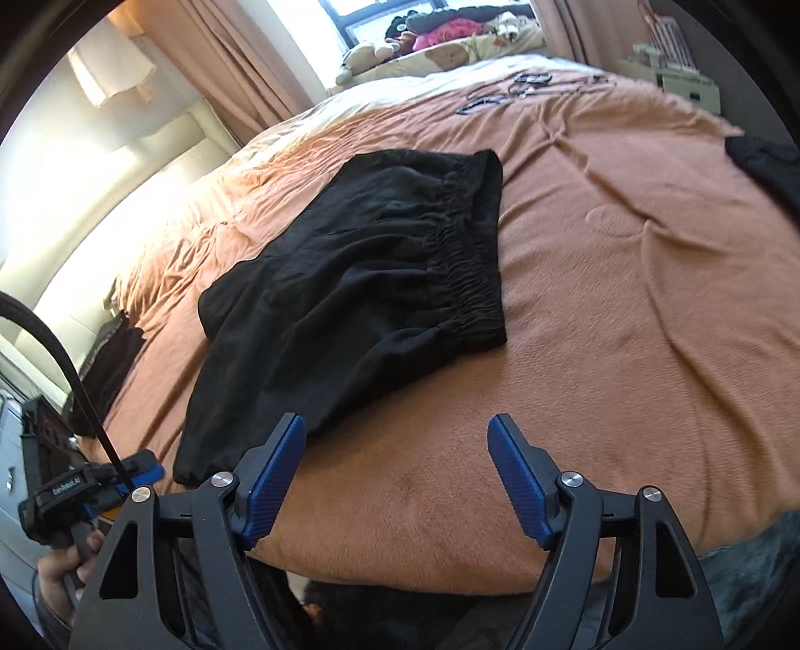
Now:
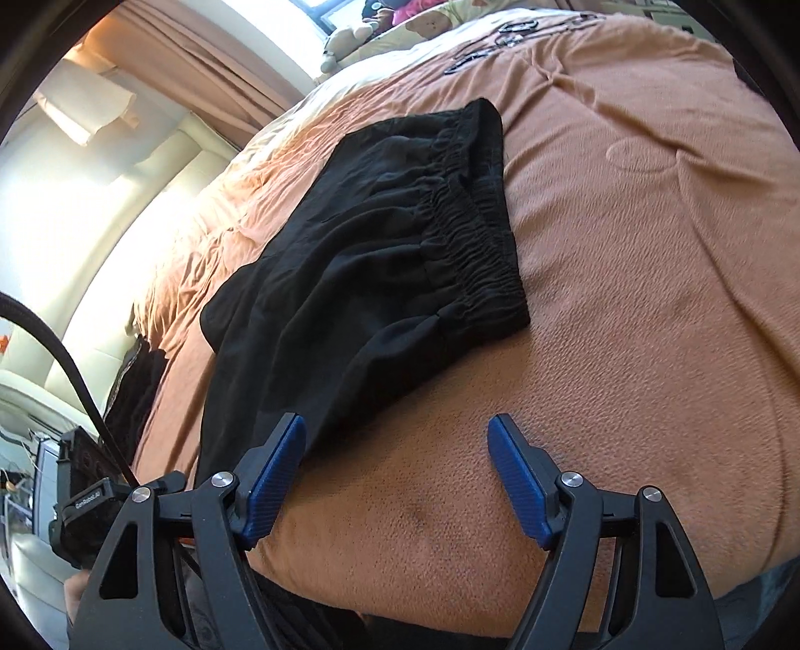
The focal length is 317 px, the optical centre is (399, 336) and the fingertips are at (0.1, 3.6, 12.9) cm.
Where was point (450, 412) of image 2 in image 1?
[438, 403]
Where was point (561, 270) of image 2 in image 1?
[534, 306]
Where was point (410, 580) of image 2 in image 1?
[400, 539]
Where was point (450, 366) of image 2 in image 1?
[442, 368]
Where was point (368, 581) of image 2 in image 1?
[360, 543]
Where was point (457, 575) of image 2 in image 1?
[441, 531]
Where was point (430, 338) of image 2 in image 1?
[430, 345]
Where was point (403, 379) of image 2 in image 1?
[403, 374]
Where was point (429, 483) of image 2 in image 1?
[420, 456]
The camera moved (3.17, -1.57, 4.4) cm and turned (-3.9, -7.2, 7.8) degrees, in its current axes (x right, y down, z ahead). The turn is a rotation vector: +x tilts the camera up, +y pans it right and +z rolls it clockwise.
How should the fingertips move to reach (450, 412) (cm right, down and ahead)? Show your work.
Same point in image 1: (438, 403)
Lens distortion: small
Corrected for the turn = (438, 403) rotated by (3.9, 7.2, -7.8) degrees = (486, 373)
Shift in y = 373 - 412 = -39 px
Pixels from centre = 373 - 336 = 37 px
Depth = (focal length × move down - pixels from centre × move ahead) / shift = (317 × (-1.57) - 37 × 4.4) / (-39) = (-497.69 - 162.8) / (-39) = -660.49 / (-39) = 16.9 cm
Right of the camera ≈ 2.8 cm
Down from the camera ≈ 4.2 cm
From the fingertips = (right, down, depth) - fingertips = (2.8, 4.2, 16.9) - (0.1, 3.6, 12.9) = (2.7, 0.6, 4.0) cm
Is that point where the fingertips would close? no
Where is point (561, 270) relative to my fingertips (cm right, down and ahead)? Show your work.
Same point in image 1: (534, 306)
Lens distortion: too large to triangulate
Depth ≈ 16.0 cm
Right of the camera ≈ 9.2 cm
Down from the camera ≈ -3.7 cm
From the fingertips = (right, down, depth) - fingertips = (9.2, -3.7, 16.0) - (0.1, 3.6, 12.9) = (9.1, -7.3, 3.1) cm
Is that point where the fingertips would close? no
